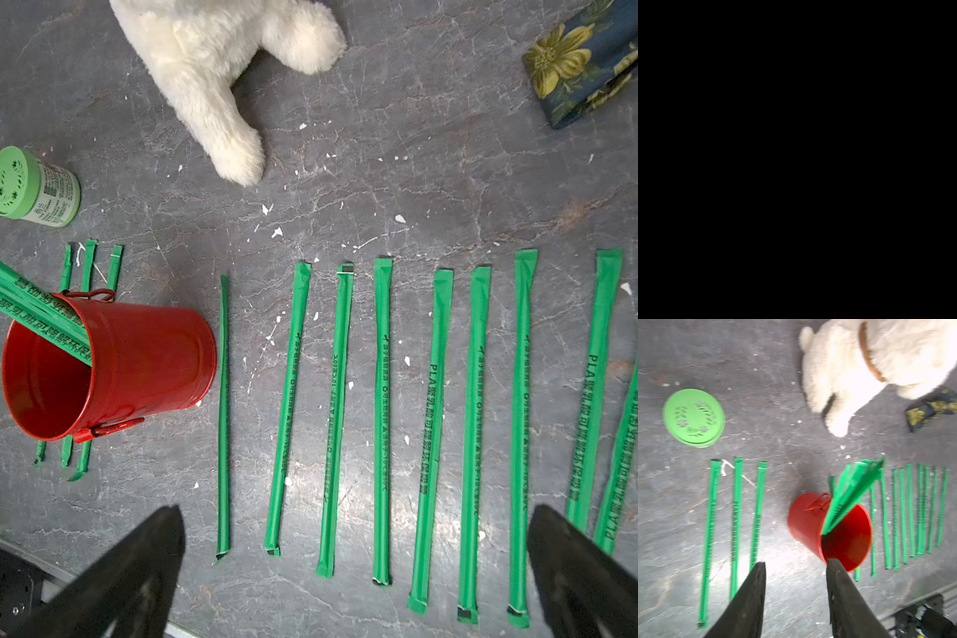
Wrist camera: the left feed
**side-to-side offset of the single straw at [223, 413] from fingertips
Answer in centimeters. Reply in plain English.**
13 centimeters left.

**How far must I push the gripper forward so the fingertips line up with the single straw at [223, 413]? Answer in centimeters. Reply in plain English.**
19 centimeters in the pointing direction.

